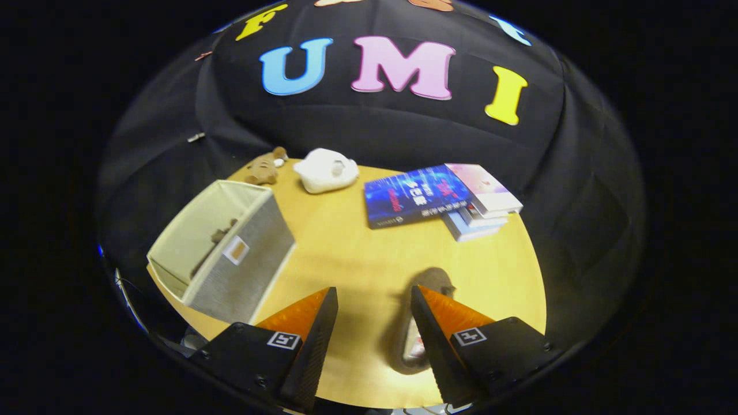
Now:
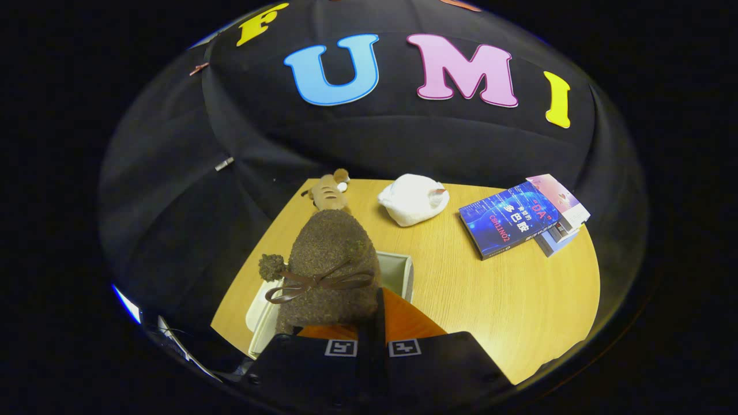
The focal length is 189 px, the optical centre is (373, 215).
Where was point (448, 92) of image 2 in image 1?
[379, 85]
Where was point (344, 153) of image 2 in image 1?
[290, 136]
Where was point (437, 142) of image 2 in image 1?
[366, 129]
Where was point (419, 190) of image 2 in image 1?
[326, 161]
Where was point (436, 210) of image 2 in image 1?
[338, 179]
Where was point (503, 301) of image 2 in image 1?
[385, 271]
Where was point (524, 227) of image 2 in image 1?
[422, 201]
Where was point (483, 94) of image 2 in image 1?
[413, 87]
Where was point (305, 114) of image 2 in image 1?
[265, 101]
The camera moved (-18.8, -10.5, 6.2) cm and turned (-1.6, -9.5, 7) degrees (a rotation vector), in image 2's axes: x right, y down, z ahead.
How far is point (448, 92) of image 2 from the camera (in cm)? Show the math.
In image 1: (379, 85)
Lens distortion: too large to triangulate
Estimated depth ≈ 43.4 cm
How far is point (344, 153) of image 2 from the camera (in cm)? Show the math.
In image 1: (290, 136)
Lens distortion: too large to triangulate
Estimated depth ≈ 71.3 cm
